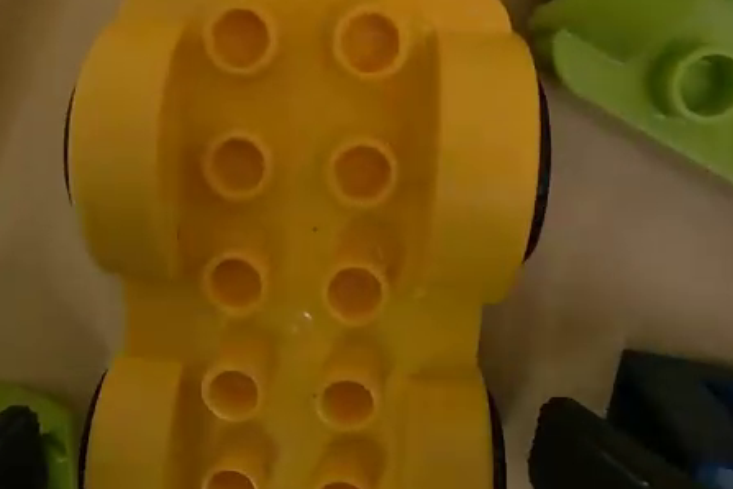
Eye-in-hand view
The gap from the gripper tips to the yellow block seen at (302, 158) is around 4 centimeters.
